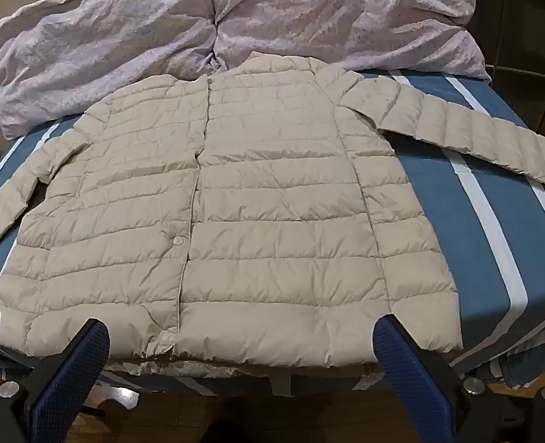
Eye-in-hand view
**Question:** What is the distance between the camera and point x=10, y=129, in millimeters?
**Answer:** 585 millimeters or so.

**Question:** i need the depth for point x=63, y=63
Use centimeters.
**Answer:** Looks like 52.7 centimeters.

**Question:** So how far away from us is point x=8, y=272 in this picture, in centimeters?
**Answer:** It's about 28.5 centimeters away.

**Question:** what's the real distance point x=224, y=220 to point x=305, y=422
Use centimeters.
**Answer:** approx 75.9 centimeters

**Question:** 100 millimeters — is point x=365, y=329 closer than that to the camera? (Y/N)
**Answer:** N

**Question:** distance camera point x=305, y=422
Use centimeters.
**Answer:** Close to 77.6 centimeters.

